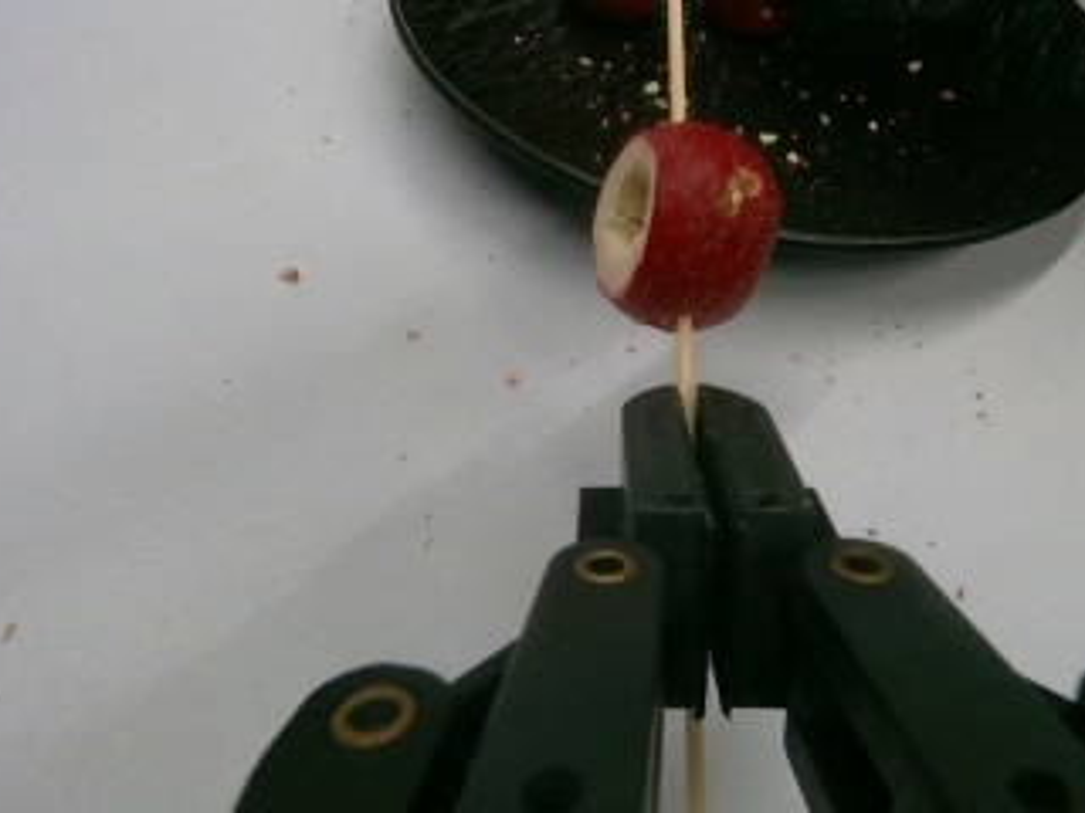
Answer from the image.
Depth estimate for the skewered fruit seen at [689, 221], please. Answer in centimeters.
8.6
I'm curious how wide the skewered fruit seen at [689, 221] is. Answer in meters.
0.023
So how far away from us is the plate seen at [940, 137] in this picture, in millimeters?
200
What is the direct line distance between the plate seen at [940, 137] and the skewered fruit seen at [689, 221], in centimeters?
15.0
